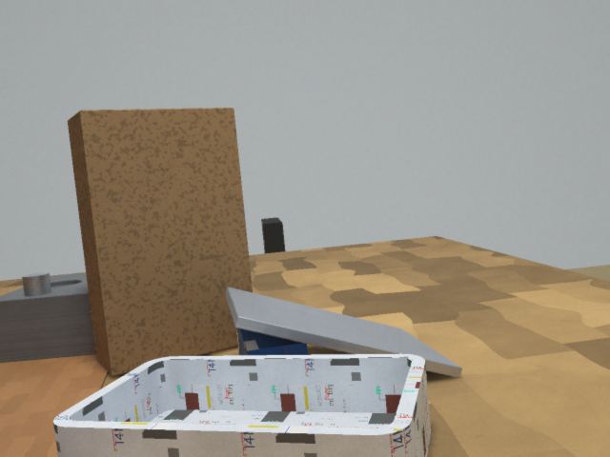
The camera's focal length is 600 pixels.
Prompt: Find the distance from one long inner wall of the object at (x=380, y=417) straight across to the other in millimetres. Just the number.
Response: 77

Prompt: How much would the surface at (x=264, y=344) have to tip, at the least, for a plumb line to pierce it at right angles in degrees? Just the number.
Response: 1

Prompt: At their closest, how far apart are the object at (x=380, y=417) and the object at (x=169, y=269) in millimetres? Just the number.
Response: 93

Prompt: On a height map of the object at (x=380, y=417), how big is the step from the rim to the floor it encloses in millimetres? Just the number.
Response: 26

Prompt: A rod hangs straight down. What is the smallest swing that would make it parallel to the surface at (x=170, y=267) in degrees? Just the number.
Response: 0

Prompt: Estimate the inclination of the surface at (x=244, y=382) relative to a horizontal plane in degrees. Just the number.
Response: 90

